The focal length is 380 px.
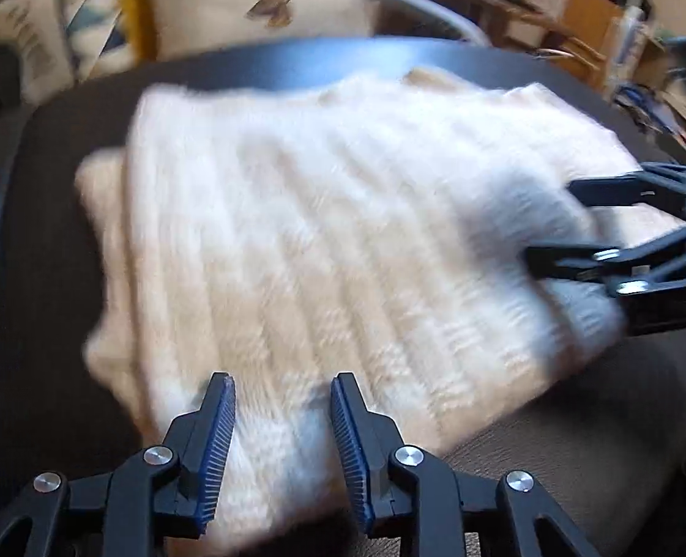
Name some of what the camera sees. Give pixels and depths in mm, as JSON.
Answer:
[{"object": "cream rib-knit sweater", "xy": [334, 223], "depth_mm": 161}]

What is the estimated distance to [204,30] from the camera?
2.010 feet

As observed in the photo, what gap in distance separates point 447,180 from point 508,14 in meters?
1.055

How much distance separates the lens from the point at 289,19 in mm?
678

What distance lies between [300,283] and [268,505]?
0.260 ft

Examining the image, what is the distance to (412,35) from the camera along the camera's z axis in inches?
48.30

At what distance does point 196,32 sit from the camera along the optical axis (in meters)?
0.609

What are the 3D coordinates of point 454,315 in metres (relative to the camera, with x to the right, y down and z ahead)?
(0.044, 0.014, 0.144)

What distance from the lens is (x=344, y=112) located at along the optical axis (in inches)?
9.17

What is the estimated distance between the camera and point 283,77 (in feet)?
1.035

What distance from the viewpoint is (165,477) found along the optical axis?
2.56 inches

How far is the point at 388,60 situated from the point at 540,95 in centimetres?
17.4

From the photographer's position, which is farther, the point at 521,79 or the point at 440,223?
the point at 521,79

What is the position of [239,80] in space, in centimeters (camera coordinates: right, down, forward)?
(-8.8, -18.4, 30.4)

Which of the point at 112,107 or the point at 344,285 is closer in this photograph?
the point at 344,285

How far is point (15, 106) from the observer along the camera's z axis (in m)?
0.431

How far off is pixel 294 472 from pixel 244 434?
0.020 meters
